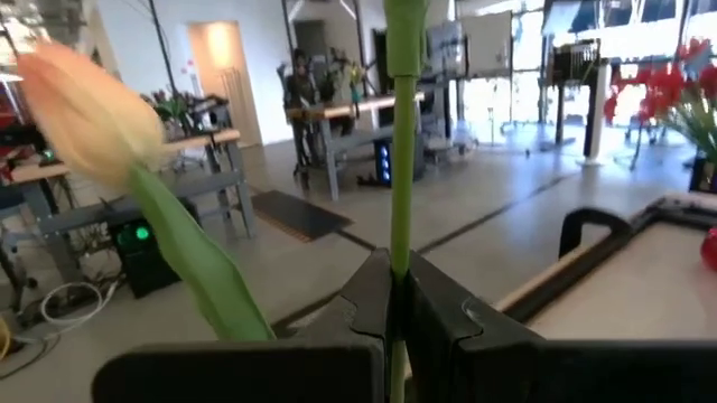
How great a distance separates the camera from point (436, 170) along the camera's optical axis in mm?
4113

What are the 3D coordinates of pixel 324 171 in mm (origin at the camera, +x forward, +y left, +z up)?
(4152, 433, 376)

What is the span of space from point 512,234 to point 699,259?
6.817ft

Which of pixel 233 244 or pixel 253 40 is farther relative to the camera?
pixel 253 40

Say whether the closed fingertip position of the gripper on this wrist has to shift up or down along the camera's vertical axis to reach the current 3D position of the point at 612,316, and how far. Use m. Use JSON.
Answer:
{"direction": "down", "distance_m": 0.113}

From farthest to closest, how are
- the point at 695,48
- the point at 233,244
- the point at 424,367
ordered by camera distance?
the point at 233,244 → the point at 695,48 → the point at 424,367

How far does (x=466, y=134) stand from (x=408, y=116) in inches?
200.21

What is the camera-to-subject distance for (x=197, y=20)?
4.814 m

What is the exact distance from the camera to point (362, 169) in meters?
4.145

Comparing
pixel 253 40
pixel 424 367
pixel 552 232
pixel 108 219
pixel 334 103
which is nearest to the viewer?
pixel 424 367

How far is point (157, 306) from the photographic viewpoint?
6.906 feet

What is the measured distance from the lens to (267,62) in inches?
207.76

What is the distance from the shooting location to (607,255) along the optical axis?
540 millimetres

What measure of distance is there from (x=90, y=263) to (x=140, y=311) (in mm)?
678

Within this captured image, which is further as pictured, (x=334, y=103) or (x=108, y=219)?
(x=334, y=103)

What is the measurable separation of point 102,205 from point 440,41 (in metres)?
3.766

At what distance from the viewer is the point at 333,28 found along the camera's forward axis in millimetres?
4471

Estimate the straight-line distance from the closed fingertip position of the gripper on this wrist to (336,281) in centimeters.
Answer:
209.8

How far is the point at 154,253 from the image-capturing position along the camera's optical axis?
223.0 cm

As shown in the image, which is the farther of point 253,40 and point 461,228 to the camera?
point 253,40

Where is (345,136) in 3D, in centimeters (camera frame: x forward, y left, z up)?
(354.9, 16.3, 67.2)

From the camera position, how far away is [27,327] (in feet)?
6.665

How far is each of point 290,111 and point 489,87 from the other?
8.879 feet

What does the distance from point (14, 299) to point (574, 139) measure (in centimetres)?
562.7

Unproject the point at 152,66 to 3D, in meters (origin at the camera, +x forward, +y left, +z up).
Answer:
(4.440, 2.587, 1.709)

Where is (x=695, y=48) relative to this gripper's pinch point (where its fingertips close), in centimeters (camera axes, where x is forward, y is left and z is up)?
(29.9, -36.8, 19.7)

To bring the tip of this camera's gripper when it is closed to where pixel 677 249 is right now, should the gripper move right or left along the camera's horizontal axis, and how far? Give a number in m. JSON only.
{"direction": "right", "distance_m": 0.465}
